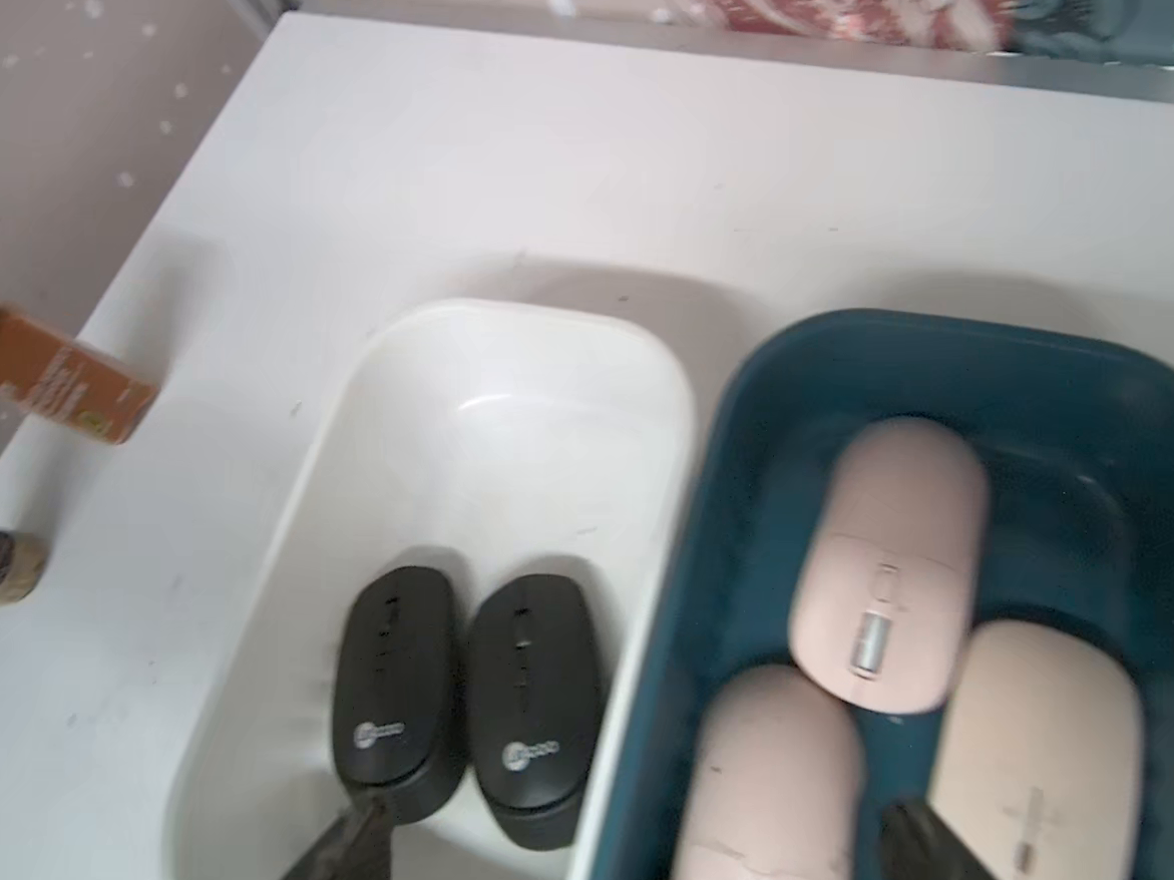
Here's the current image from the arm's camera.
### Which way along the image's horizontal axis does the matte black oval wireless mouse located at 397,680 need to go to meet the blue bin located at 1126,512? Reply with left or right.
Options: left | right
right

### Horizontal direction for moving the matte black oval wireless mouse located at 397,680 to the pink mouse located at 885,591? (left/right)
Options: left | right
right

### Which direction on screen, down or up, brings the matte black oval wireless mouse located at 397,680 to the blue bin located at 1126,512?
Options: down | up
up

